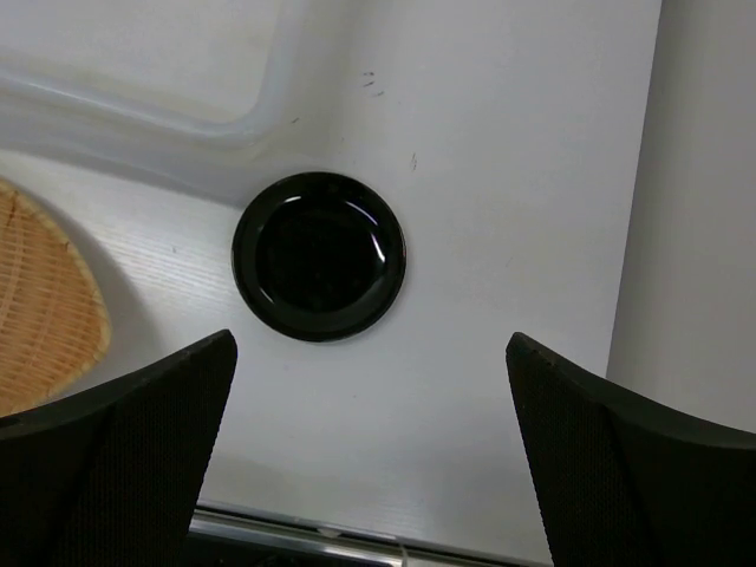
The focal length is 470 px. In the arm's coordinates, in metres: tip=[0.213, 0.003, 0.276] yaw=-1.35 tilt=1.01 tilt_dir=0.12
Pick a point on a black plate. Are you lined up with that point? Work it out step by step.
Black plate: at (319, 242)
Going straight down, the gripper lands at: (340, 340)
Offset right in the image ≈ -0.020 m
Offset up in the image ≈ 0.085 m
Image right, in the arm's axes = (cos(yaw), sin(yaw)) = (cos(-1.35), sin(-1.35)) = (0.219, -0.976)
Image up, in the arm's axes = (-sin(yaw), cos(yaw)) = (0.976, 0.219)
Move = offset right · image right + offset up · image up = -0.020 · (0.219, -0.976) + 0.085 · (0.976, 0.219) = (0.079, 0.038) m
New position = tip + move = (0.213, 0.003) + (0.079, 0.038) = (0.292, 0.041) m
Distance to move = √(0.079² + 0.038²) = 0.088 m
Lined up (within 0.02 m)? 0.088 ≥ 0.02, so no
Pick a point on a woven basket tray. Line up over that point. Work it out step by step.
Woven basket tray: at (53, 315)
Going straight down, the gripper lands at: (340, 340)
Offset right in the image ≈ -0.227 m
Offset up in the image ≈ 0.018 m
Image right, in the arm's axes = (cos(yaw), sin(yaw)) = (cos(-1.35), sin(-1.35)) = (0.219, -0.976)
Image up, in the arm's axes = (-sin(yaw), cos(yaw)) = (0.976, 0.219)
Move = offset right · image right + offset up · image up = -0.227 · (0.219, -0.976) + 0.018 · (0.976, 0.219) = (-0.032, 0.225) m
New position = tip + move = (0.213, 0.003) + (-0.032, 0.225) = (0.181, 0.228) m
Distance to move = √((-0.032)² + 0.225²) = 0.227 m
Lined up already (within 0.02 m)? 0.227 ≥ 0.02, so no
